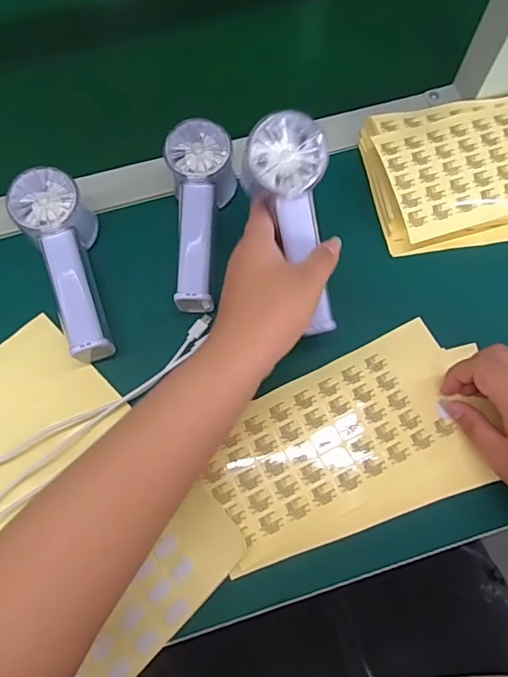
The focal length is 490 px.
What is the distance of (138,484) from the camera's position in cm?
25.6

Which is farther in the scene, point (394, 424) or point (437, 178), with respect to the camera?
point (437, 178)

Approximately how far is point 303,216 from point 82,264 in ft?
0.582

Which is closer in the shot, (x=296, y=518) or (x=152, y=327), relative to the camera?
(x=296, y=518)

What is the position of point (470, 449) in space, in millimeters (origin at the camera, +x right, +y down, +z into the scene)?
(161, 83, 364)

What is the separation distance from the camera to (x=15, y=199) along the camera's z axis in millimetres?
383

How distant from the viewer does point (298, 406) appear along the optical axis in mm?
380

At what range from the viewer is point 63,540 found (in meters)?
0.236

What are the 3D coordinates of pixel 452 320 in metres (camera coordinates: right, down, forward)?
(0.190, -0.018, 0.468)

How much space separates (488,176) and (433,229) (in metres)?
0.067

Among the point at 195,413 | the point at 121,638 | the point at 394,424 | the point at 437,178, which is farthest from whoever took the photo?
the point at 437,178

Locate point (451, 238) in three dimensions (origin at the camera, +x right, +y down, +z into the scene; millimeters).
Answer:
(176, -89, 436)

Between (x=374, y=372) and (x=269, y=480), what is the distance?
0.119 meters

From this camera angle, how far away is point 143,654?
326 millimetres

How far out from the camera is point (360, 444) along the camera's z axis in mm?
373

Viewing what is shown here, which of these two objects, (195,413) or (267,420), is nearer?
(195,413)

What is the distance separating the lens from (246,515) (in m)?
0.352

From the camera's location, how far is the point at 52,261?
0.379 meters

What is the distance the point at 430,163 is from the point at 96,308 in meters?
0.306

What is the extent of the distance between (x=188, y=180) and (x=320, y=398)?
0.670 ft

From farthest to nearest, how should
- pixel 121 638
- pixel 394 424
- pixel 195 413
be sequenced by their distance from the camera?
pixel 394 424
pixel 121 638
pixel 195 413

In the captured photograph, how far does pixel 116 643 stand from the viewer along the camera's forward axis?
326 millimetres

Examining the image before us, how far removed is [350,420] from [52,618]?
0.770ft
